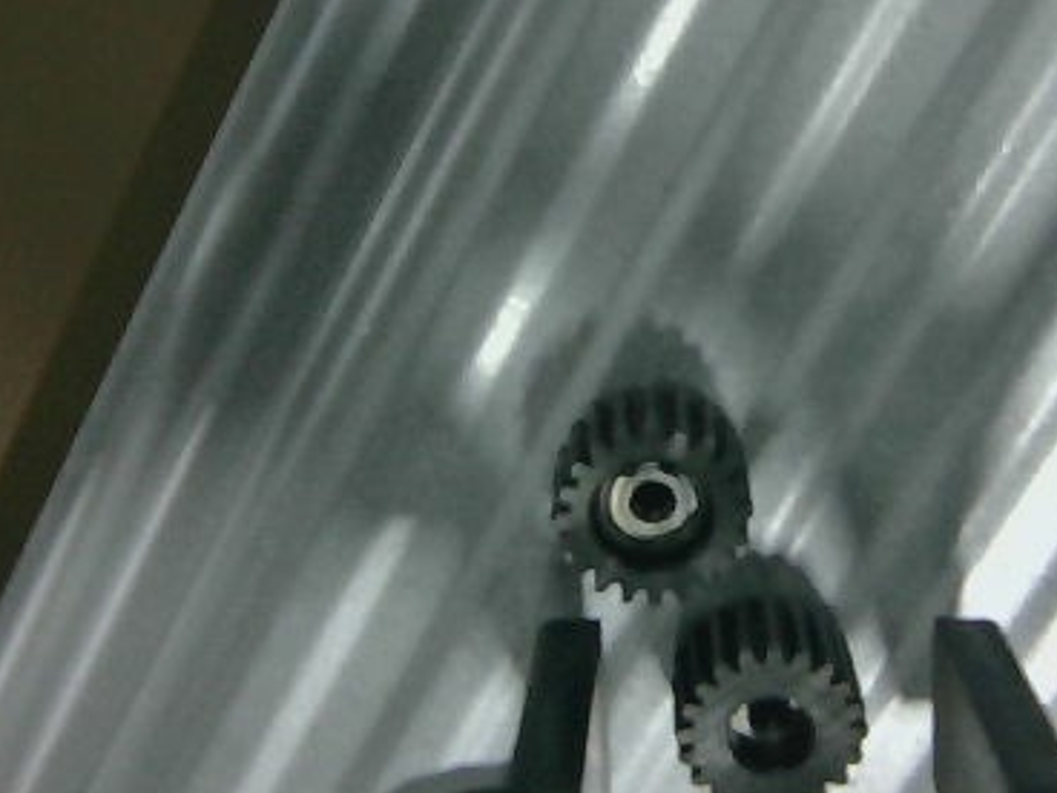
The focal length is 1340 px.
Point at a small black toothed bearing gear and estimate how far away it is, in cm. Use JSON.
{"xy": [653, 501], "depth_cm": 14.4}
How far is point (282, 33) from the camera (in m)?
0.142
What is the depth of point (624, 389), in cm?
15.0
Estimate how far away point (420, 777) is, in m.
0.160
